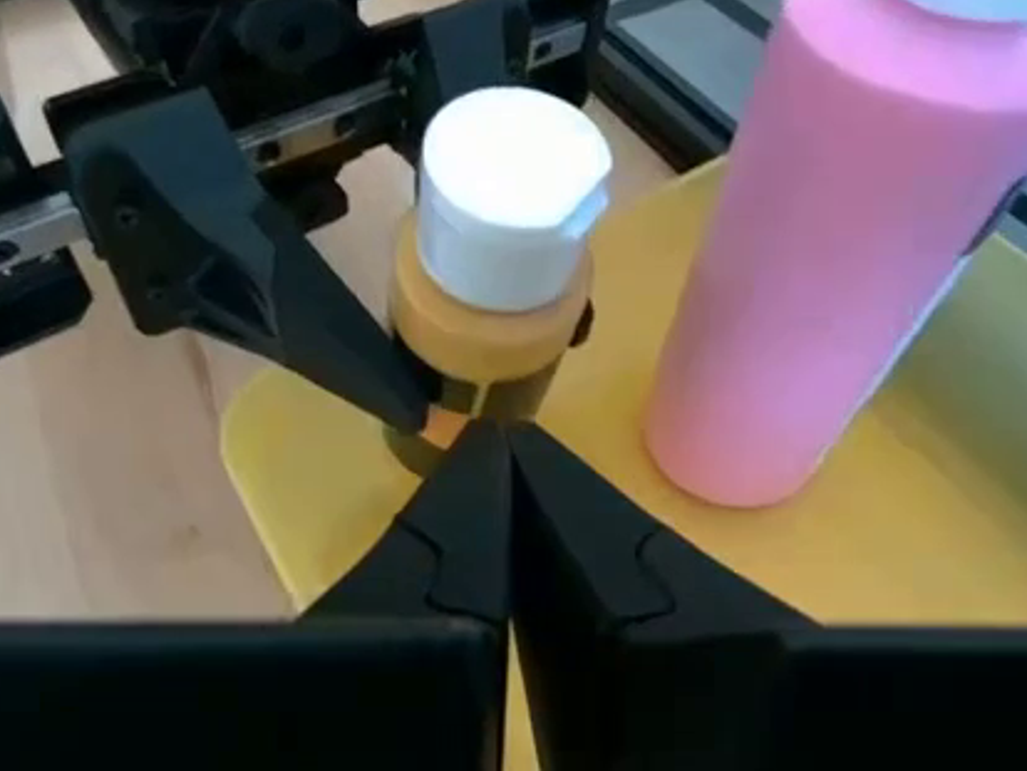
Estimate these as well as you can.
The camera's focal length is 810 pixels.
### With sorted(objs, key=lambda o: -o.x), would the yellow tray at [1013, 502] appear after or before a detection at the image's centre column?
Before

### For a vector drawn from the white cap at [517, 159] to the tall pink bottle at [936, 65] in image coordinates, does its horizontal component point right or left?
Right

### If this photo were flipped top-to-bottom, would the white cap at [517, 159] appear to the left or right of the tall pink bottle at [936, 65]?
Left

